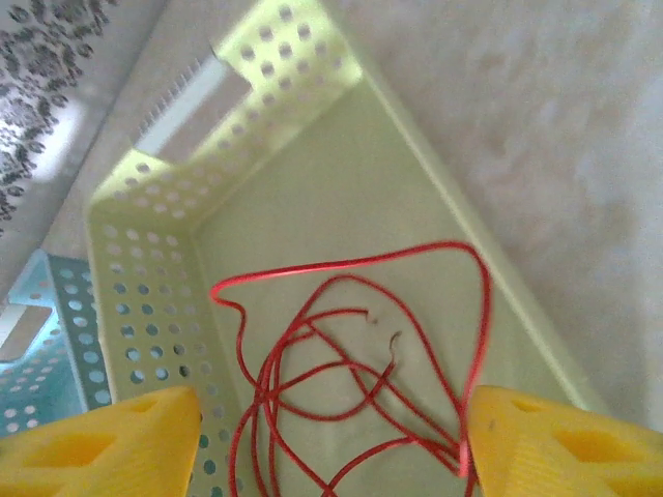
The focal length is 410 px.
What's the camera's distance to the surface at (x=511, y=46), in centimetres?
Looks like 21.5 centimetres.
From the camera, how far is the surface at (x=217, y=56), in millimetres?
219 millimetres, roughly.
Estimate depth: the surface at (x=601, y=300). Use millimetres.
About 176 millimetres.
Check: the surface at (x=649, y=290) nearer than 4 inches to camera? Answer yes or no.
no
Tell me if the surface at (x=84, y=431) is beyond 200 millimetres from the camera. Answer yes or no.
no
